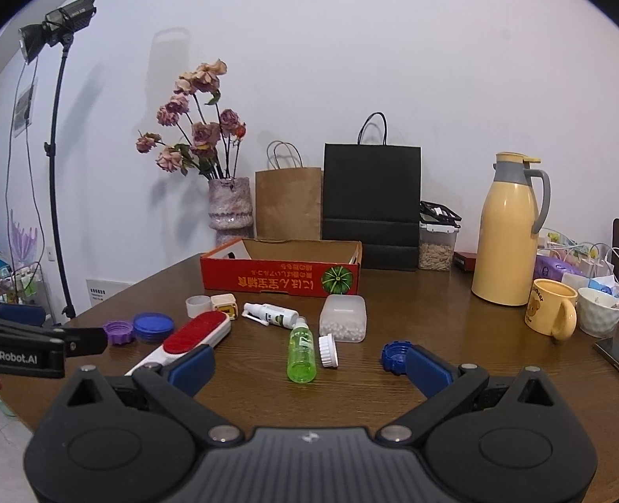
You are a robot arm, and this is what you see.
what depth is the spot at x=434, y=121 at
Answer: 74.4 cm
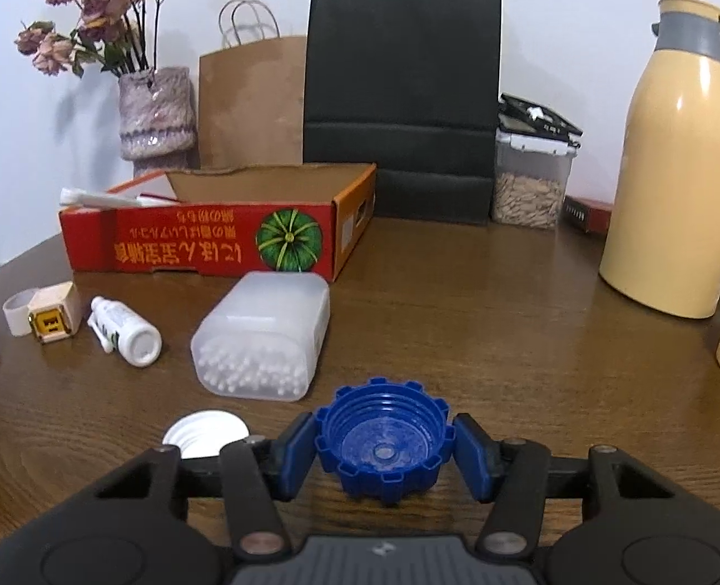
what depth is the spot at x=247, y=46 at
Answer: 53.9 cm
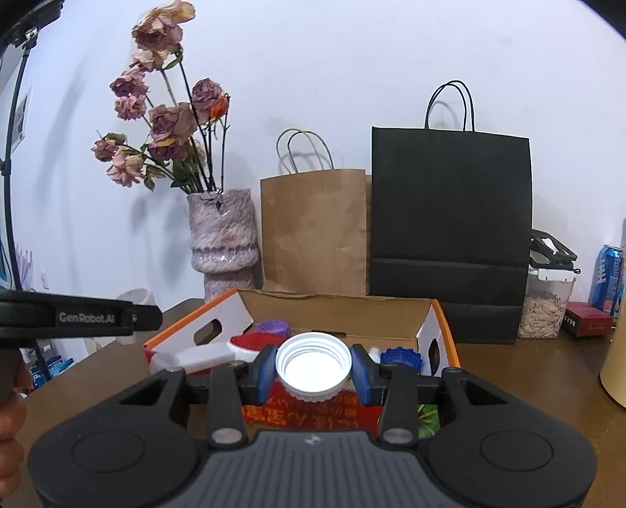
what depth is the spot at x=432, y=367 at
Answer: 30.7 cm
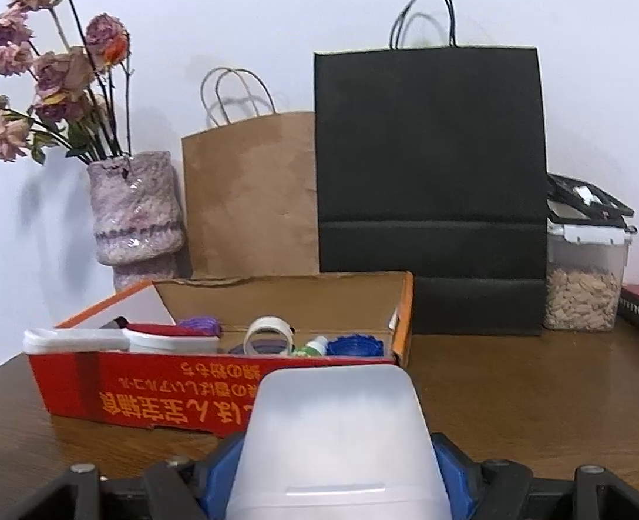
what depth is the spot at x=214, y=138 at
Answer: 56.9 cm
